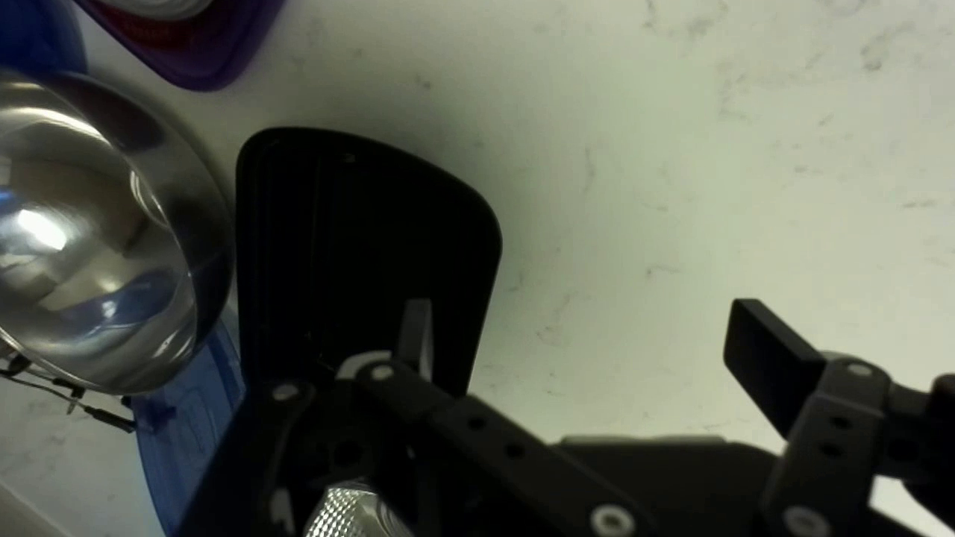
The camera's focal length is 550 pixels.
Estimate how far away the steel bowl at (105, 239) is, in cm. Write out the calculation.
True size ~ 18.5 cm
Edges: (116, 92), (116, 394)
Size in the image = 394 - 92 = 302 px
Distance from the camera = focal length * true size / size in the image = 550 * 18.5 / 302 = 33.7 cm
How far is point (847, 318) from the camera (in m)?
0.28
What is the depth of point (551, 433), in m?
0.38
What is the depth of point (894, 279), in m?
0.27
